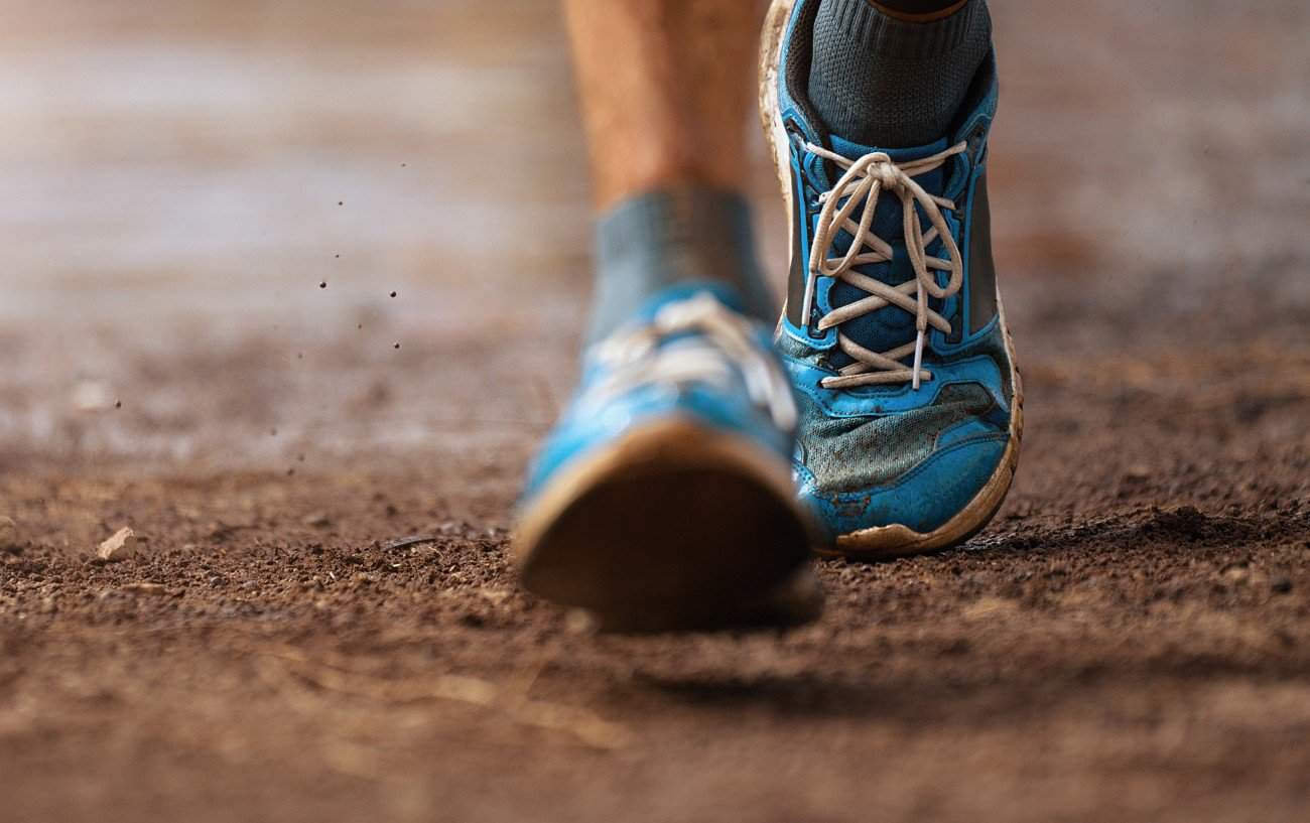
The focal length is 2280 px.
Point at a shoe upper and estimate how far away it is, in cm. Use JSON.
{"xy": [675, 380], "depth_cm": 83.3}
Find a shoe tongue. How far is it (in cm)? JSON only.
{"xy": [892, 232], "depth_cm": 106.4}
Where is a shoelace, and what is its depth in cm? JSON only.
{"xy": [881, 251], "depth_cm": 106.1}
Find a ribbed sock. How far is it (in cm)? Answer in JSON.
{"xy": [675, 253], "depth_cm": 88.8}
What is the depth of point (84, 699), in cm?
85.8
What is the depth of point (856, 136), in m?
1.060
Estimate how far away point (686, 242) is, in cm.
88.9
